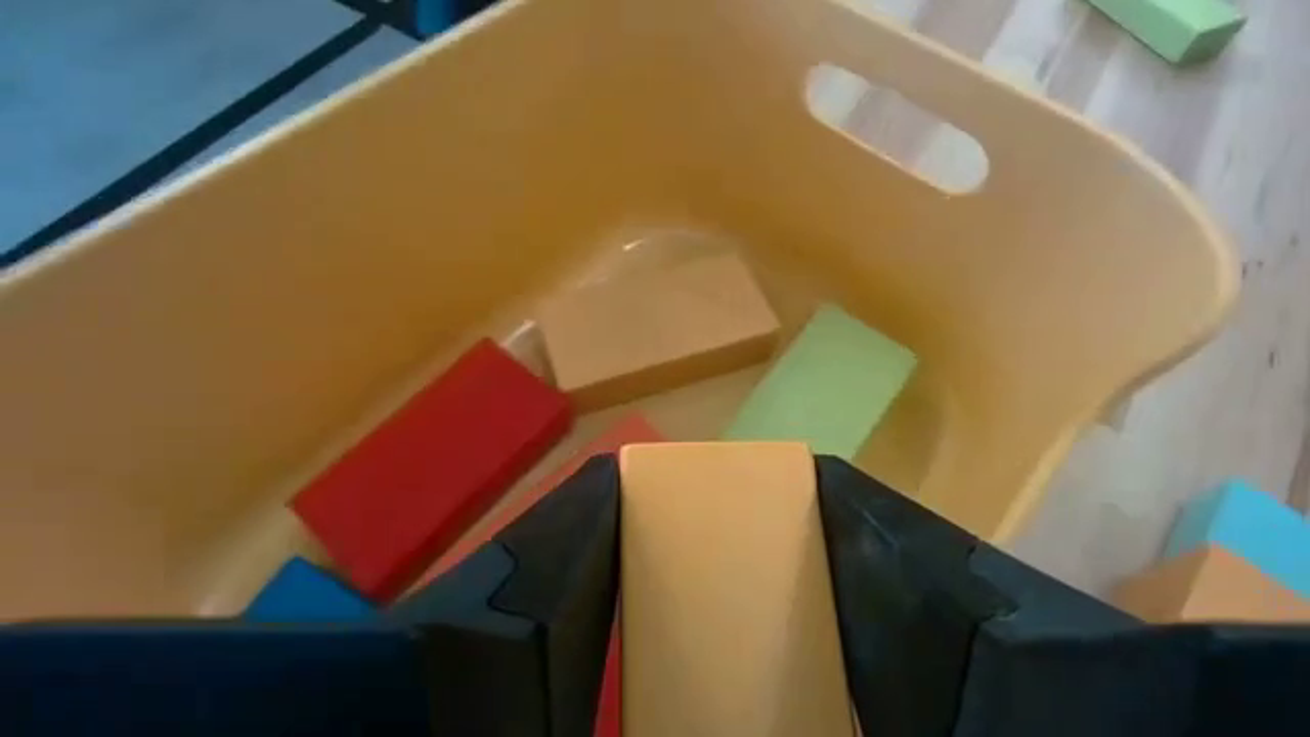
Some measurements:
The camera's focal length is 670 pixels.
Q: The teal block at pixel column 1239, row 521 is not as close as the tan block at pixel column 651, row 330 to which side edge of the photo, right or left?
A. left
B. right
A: A.
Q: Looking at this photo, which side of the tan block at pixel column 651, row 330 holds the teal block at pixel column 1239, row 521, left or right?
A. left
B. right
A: B.
